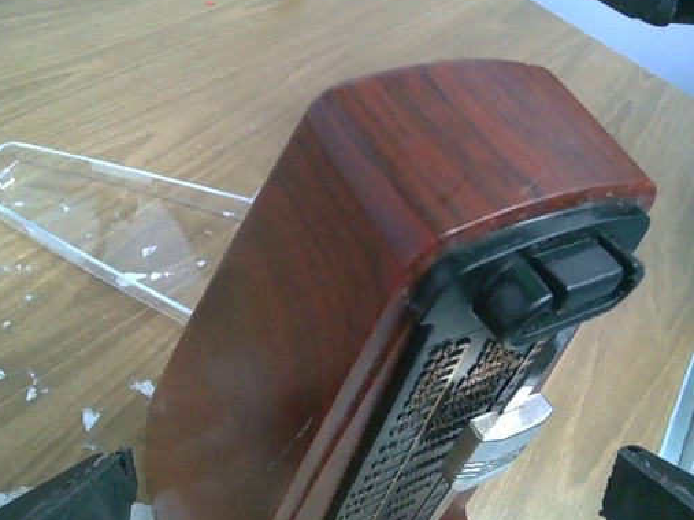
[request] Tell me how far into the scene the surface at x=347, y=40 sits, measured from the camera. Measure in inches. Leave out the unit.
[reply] 17.3
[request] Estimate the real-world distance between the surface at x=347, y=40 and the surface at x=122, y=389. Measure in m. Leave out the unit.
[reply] 0.327
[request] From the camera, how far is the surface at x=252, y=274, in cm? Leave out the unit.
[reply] 7.7
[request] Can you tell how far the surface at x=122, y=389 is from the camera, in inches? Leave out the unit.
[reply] 9.0
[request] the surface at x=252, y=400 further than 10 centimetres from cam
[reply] no
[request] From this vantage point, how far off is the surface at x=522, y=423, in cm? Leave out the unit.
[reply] 7.9
